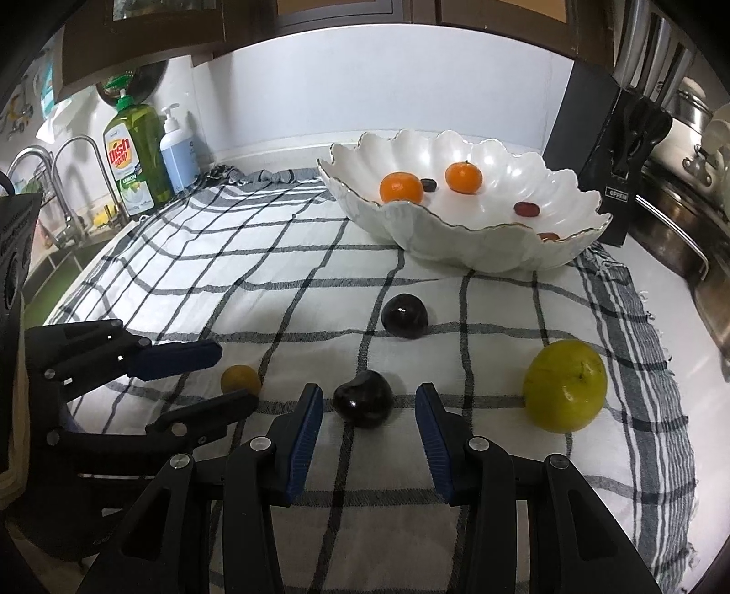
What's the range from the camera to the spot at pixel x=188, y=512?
4 cm
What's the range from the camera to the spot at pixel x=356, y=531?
9 cm
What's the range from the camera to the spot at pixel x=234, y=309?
20 cm
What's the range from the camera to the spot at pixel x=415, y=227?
17 cm
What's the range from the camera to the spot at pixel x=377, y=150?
32 cm
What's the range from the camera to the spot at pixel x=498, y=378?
15 cm
